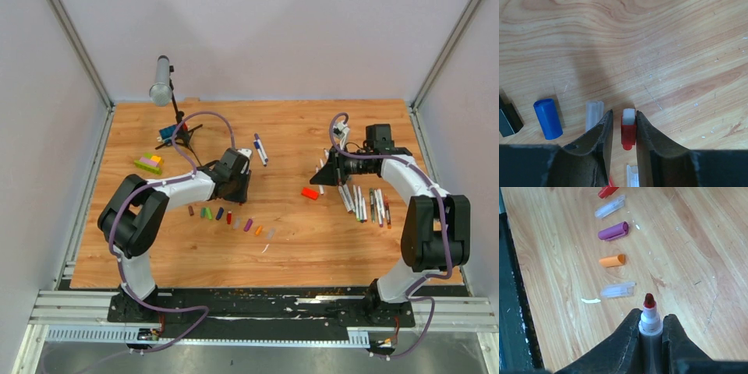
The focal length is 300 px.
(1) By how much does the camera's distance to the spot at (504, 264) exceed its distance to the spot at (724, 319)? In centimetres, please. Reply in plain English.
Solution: 26.4 centimetres, approximately.
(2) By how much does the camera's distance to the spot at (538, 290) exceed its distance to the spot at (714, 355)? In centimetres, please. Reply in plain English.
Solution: 19.3 centimetres, approximately.
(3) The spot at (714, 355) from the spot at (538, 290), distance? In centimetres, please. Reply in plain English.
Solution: Just about 28.4 centimetres.
